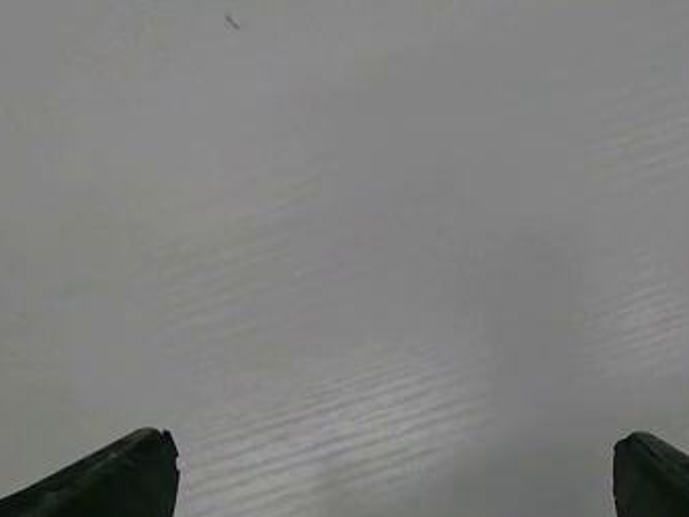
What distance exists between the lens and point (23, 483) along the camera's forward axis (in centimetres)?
26.0

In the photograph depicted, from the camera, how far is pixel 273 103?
0.928ft

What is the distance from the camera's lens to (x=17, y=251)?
28.1 cm

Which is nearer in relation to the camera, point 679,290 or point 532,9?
point 679,290

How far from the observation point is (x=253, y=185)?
27.6cm

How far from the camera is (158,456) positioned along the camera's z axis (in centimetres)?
14.2

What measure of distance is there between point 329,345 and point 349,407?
0.021 meters

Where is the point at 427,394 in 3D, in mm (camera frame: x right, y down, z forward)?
(26, 43, 251)

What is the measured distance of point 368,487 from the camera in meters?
0.246

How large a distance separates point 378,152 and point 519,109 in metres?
0.049

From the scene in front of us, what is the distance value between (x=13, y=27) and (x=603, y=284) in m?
0.222

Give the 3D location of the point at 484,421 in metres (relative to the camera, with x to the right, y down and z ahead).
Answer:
(0.044, 0.051, 0.247)

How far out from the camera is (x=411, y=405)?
25.1cm

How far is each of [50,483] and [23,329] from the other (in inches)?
6.64

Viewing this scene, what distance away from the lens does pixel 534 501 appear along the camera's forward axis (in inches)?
9.38

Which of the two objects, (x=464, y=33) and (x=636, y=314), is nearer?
(x=636, y=314)

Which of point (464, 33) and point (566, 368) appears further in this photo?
point (464, 33)

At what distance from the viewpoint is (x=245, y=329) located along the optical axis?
264 mm

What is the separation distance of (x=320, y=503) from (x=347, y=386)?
0.038 m

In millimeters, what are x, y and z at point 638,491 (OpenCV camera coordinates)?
(49, 39, 127)

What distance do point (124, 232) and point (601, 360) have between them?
16.2cm
